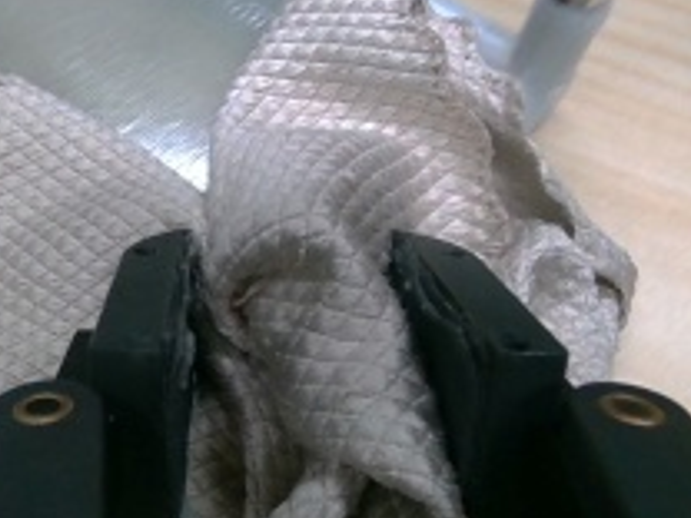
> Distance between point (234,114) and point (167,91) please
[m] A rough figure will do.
0.03
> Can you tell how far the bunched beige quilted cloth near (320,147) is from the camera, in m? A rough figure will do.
0.10
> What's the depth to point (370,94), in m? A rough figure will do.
0.11
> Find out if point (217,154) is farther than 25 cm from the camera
no
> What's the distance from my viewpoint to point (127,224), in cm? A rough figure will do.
10
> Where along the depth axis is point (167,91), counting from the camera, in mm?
136
